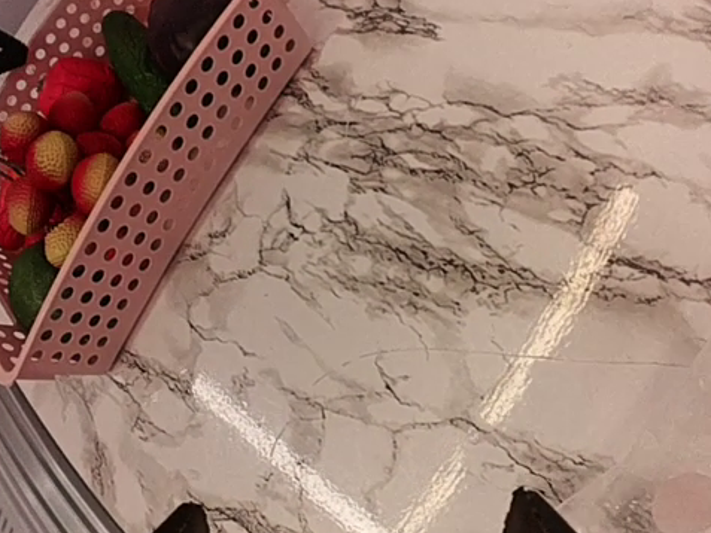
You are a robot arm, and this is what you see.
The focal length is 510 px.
The camera is separated from the spot at pixel (x=285, y=9) by 27.5cm.
The camera's distance to the spot at pixel (x=433, y=33) comes out to 29.2cm.
Looking through the camera, the spot at pixel (x=176, y=21) is about 27.2cm away.
From where the picture was taken, the spot at pixel (x=322, y=371) is about 27.0cm away.
